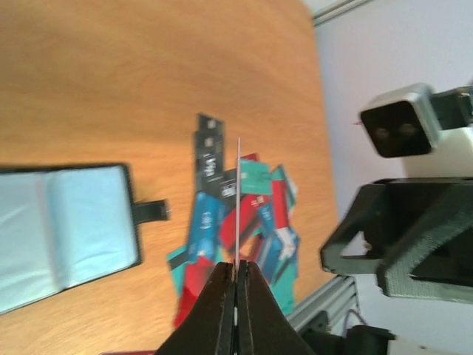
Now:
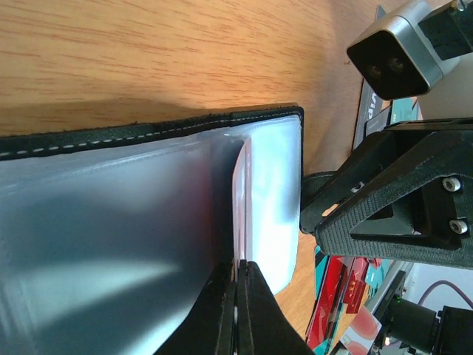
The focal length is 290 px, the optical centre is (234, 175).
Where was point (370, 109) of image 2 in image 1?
[207, 169]
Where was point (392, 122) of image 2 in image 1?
[241, 178]
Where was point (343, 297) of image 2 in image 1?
hidden
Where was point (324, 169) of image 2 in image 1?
[164, 203]
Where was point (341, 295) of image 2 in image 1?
hidden
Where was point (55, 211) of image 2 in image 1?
out of view
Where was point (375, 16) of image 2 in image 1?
[197, 118]
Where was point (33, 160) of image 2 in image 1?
out of view
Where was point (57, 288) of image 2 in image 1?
out of view
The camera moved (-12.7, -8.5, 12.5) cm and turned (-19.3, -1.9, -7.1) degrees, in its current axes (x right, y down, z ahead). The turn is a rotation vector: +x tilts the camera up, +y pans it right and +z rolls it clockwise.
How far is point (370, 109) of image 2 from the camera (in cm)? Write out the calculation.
Same point in image 1: (207, 169)
Lens distortion: small
Without the rotation = (207, 169) rotated by (19.3, 1.9, 7.1) degrees = (223, 64)
Parallax in x = 223 - 370 = -147 px
Pixels from centre = 223 - 234 = -11 px
Depth = (focal length * move right - pixels from centre * move ahead) / parallax = (290 * (-12.7) - (-11) * 12.5) / (-147) = (-3683 - (-137.5)) / (-147) = -3545.5 / (-147) = 24.1 cm
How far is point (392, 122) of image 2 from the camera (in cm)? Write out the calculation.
Same point in image 1: (241, 178)
Lens distortion: small
Without the rotation = (241, 178) rotated by (19.3, 1.9, 7.1) degrees = (257, 79)
Parallax in x = 257 - 392 = -135 px
Pixels from centre = 257 - 234 = 23 px
Depth = (focal length * move right - pixels from centre * move ahead) / parallax = (290 * (-12.7) - 23 * 12.5) / (-135) = (-3683 - 287.5) / (-135) = -3970.5 / (-135) = 29.4 cm
